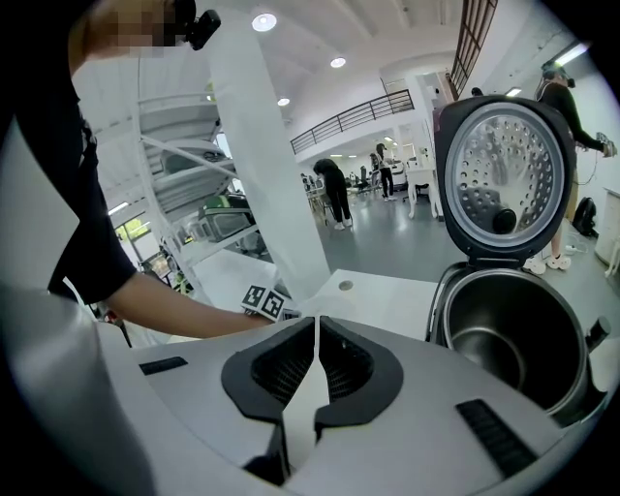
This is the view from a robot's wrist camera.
Out of the spot at pixel (391, 321) and the spot at pixel (201, 225), the one further from the camera is the spot at pixel (201, 225).
Looking through the camera, the spot at pixel (345, 280) is about 58 cm away.
Comparing the spot at pixel (239, 264) and the spot at pixel (307, 166), the more distant object is the spot at pixel (307, 166).
From the viewpoint of this photo, the spot at pixel (406, 217) is 228 cm away.
The spot at pixel (203, 194) sits 111 cm from the camera.
The estimated distance from the spot at pixel (391, 321) to the spot at pixel (201, 225) is 109 cm.
